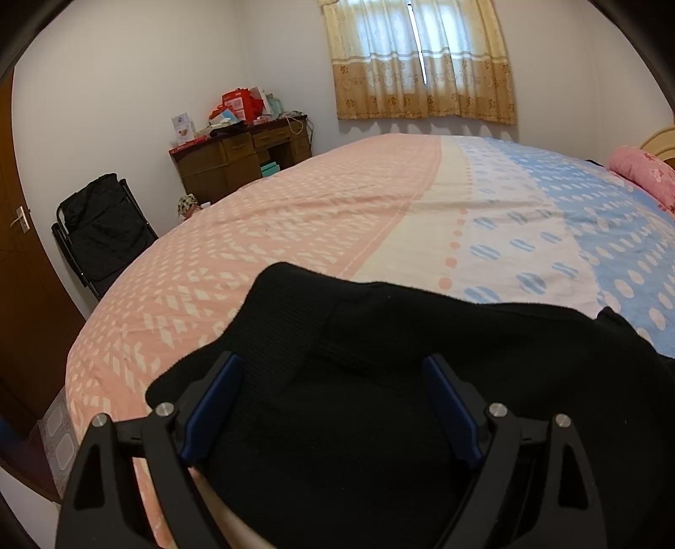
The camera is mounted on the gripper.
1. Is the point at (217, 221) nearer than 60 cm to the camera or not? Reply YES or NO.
YES.
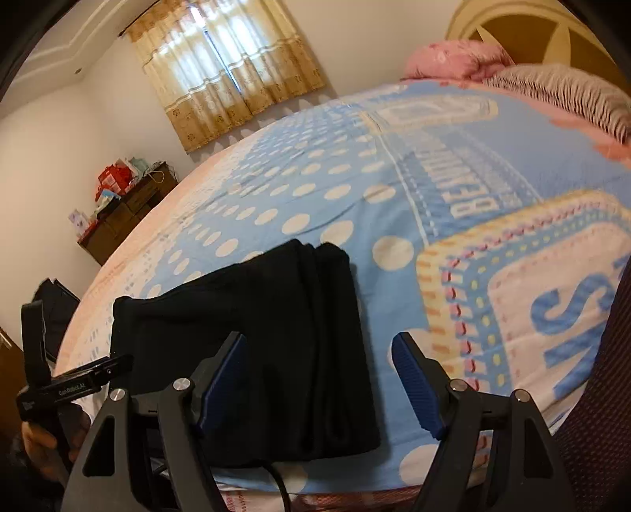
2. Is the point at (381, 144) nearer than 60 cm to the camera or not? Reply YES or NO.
YES.
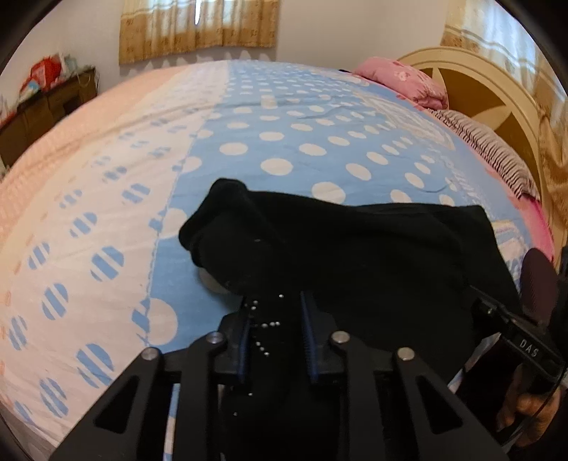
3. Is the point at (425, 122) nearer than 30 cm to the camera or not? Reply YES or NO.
NO.
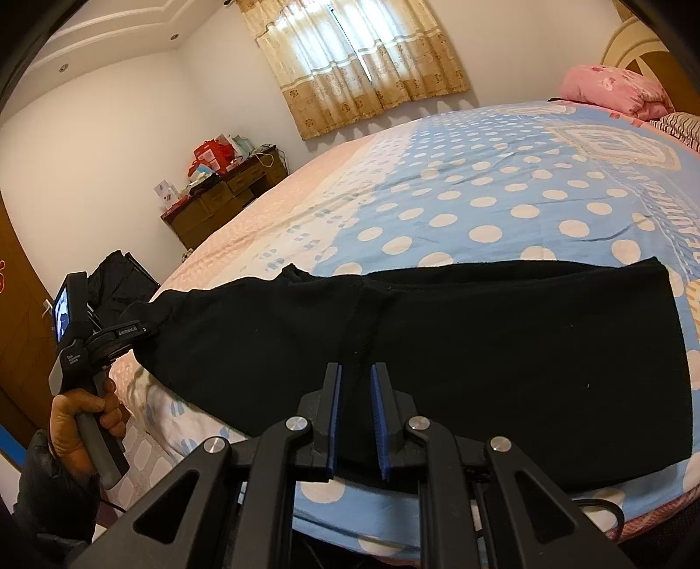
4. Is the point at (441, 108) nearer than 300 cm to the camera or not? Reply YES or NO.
YES.
